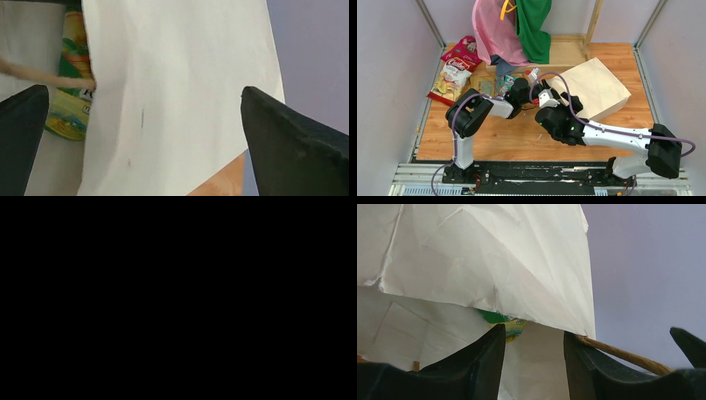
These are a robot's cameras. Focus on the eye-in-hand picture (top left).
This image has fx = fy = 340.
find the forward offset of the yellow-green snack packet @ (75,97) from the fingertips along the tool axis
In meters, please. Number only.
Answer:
0.072
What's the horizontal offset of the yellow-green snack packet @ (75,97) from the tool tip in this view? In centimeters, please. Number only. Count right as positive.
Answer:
-6.2
